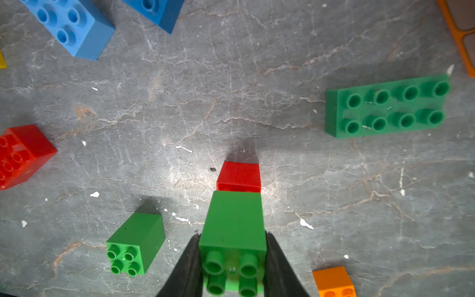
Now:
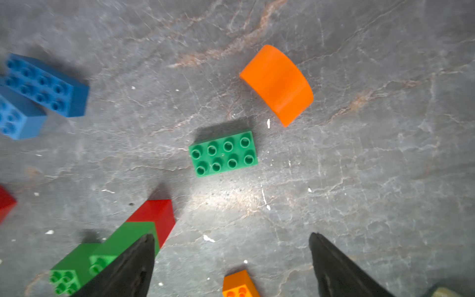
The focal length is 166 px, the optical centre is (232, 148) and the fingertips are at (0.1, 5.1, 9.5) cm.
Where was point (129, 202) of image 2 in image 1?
[210, 167]
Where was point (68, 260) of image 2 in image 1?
[126, 231]
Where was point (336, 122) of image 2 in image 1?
out of view
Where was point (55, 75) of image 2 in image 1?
out of view
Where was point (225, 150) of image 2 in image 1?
[404, 98]
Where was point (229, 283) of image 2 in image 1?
[323, 280]
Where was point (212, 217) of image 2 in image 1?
[320, 198]
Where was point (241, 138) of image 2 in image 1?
[437, 83]
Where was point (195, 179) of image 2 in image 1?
[311, 144]
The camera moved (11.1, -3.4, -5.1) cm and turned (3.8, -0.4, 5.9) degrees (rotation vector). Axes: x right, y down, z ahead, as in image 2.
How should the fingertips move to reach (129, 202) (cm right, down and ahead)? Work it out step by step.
In image 1: (210, 167)
Lens distortion: small
Corrected for the turn = (210, 167) rotated by (-3.8, 0.4, -5.9) degrees = (214, 180)
Parallax in x = 214 − 129 = 85 px
Pixels from centre = 214 − 232 = -18 px
Depth = (focal length × move right − pixels from centre × move ahead) ÷ parallax = (166 × 11.1 − (-18) × (-5.1)) ÷ 85 = (1842.6 − 91.8) ÷ 85 = 1750.8 ÷ 85 = 20.6 cm
Right of the camera ≈ -12.8 cm
Down from the camera ≈ 6.3 cm
Offset = (right, down, depth) − fingertips = (-12.8, 6.3, 20.6) − (0.1, 5.1, 9.5) = (-12.9, 1.2, 11.1) cm
Between the fingers? no
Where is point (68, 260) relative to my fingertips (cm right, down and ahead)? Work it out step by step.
In image 1: (126, 231)
Lens distortion: small
Corrected for the turn = (126, 231) rotated by (-3.8, 0.4, -5.9) degrees = (134, 256)
Parallax in x = 134 − 68 = 66 px
Pixels from centre = 134 − 232 = -98 px
Depth = (focal length × move right − pixels from centre × move ahead) ÷ parallax = (166 × 11.1 − (-98) × (-5.1)) ÷ 66 = (1842.6 − 499.8) ÷ 66 = 1342.8 ÷ 66 = 20.3 cm
Right of the camera ≈ -20.1 cm
Down from the camera ≈ 12.8 cm
Offset = (right, down, depth) − fingertips = (-20.1, 12.8, 20.3) − (0.1, 5.1, 9.5) = (-20.2, 7.7, 10.8) cm
Between the fingers? no
